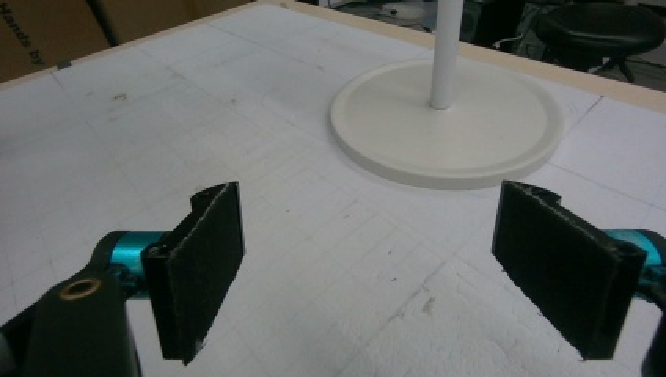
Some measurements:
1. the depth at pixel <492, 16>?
approximately 139.6 cm
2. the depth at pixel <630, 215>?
approximately 22.4 cm
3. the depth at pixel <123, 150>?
approximately 33.8 cm
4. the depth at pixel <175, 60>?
approximately 49.5 cm
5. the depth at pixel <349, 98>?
approximately 34.8 cm
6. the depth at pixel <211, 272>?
approximately 8.1 cm
